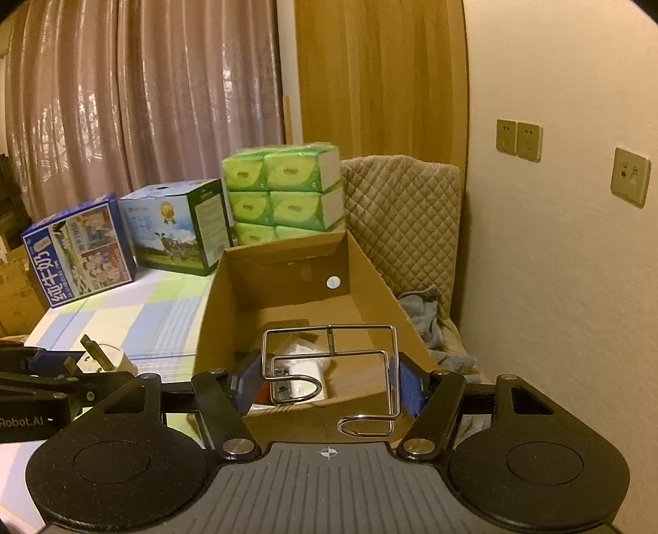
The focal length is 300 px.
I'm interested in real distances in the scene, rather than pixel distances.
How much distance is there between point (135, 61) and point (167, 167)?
65.5cm

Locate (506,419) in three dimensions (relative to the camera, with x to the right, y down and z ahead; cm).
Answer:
(4.4, 3.3, 6.1)

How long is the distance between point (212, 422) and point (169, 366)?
0.447m

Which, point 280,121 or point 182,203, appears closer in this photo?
point 182,203

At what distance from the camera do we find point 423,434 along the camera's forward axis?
6.2 cm

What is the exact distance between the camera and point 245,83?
1.275 m

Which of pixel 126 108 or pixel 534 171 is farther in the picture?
pixel 126 108

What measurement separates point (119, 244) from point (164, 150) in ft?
3.319

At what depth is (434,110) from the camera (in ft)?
2.430

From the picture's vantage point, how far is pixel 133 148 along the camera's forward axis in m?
1.232

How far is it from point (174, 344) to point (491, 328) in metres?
0.865

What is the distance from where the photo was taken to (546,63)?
41.4 centimetres

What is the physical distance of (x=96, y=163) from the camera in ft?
4.169

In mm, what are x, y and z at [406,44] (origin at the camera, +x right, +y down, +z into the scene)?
(212, -653, 628)

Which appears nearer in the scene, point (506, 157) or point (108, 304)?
point (108, 304)

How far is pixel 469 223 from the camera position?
905mm

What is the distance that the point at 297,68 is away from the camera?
63.6 cm

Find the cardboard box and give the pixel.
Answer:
(367,291)
